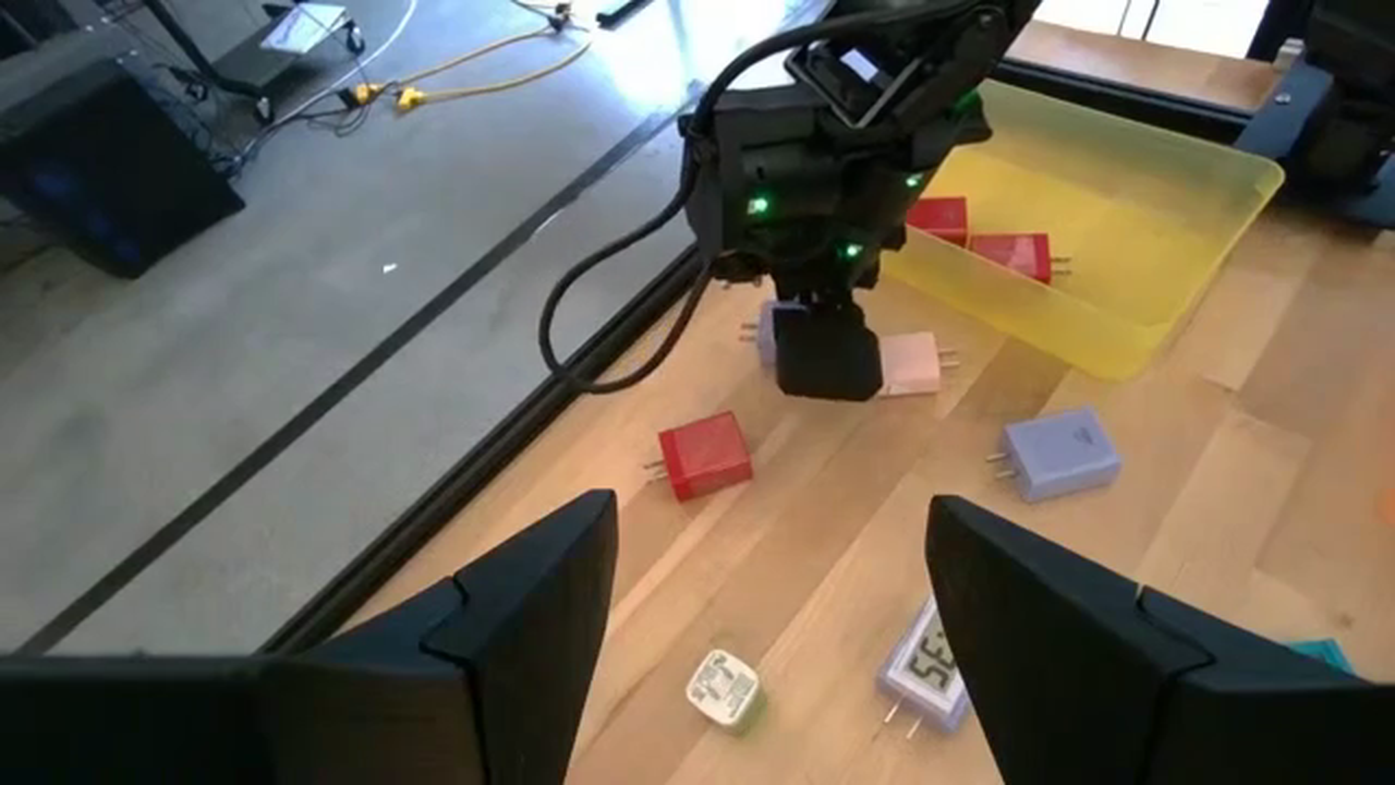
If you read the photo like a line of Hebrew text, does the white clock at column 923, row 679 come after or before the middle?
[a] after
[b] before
b
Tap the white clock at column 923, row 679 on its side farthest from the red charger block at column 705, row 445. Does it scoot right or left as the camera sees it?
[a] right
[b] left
b
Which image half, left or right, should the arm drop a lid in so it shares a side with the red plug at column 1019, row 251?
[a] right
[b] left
a
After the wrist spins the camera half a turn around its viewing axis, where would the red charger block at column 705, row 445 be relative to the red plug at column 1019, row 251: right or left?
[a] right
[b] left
a
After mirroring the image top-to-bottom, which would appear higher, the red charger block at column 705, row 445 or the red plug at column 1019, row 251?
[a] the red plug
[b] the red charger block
b
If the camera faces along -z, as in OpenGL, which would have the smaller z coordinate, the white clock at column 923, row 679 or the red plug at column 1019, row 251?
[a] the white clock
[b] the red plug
b
